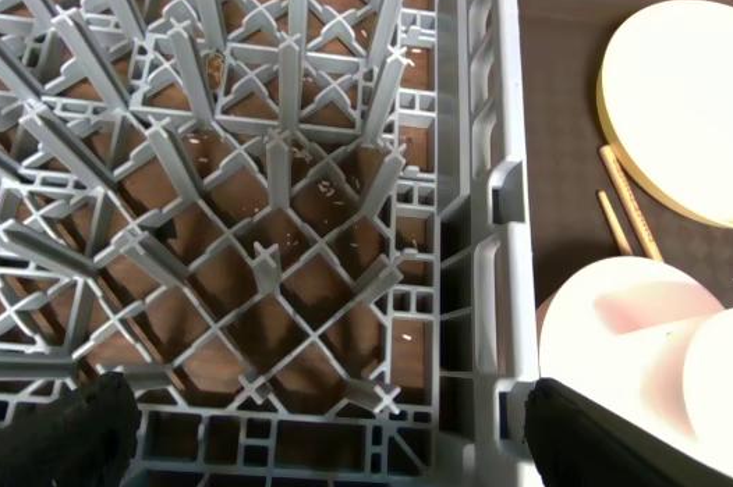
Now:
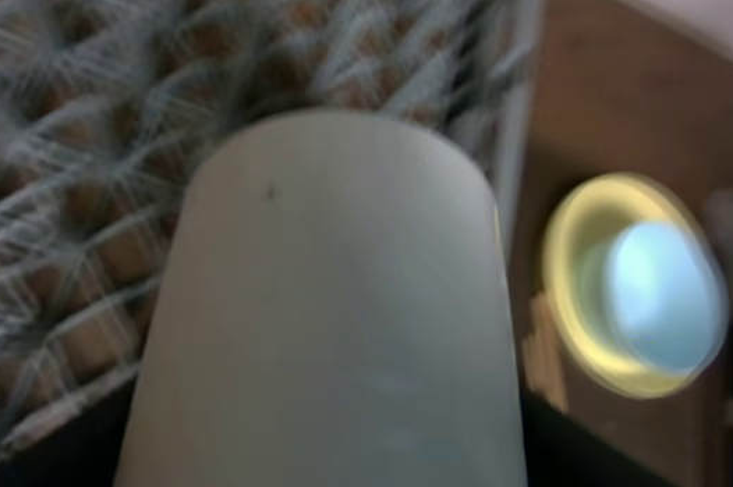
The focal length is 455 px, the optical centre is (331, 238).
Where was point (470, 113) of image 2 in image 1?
out of view
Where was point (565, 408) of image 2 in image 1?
[670, 265]
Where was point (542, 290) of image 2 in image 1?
[607, 143]
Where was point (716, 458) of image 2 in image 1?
out of view
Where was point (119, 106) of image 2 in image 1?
[118, 54]
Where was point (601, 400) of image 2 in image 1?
[717, 250]
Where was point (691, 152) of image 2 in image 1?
out of view
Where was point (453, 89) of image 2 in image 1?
out of view
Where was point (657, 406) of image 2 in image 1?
out of view
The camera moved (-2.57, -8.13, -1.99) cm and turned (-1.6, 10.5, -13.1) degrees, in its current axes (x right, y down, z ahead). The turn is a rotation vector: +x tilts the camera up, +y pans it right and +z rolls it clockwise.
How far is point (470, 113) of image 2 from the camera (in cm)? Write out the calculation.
Same point in image 1: out of view, so can't triangulate
Estimated depth ≈ 31.5 cm
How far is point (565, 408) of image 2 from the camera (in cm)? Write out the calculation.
Same point in image 1: (670, 265)
Lens distortion: small
Corrected for the turn = (670, 265) rotated by (1.6, -10.5, 13.1) degrees = (543, 309)
Disparity in y = 309 − 408 = -99 px
Pixels from centre = 309 − 238 = 71 px
Depth = (focal length × move down − pixels from centre × move ahead) ÷ disparity = (455 × (-8.13) − 71 × (-1.99)) ÷ (-99) = (-3699.15 − (-141.29)) ÷ (-99) = -3557.86 ÷ (-99) = 35.9 cm
